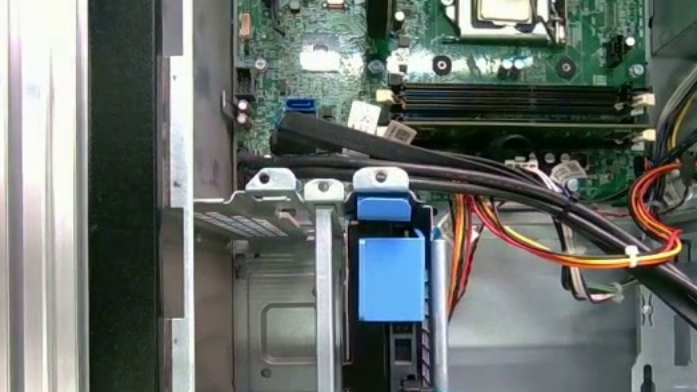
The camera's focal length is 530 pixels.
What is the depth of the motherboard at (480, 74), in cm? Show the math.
Actual size ≈ 23.9 cm
Edges: (237, 74), (645, 74)
Size in the image = 645 - 237 = 408 px
Distance from the camera = focal length × actual size / size in the image = 530 × 23.9 / 408 = 31.0 cm
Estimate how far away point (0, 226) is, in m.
0.31
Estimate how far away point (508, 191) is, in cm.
24.6
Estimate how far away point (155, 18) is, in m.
0.15
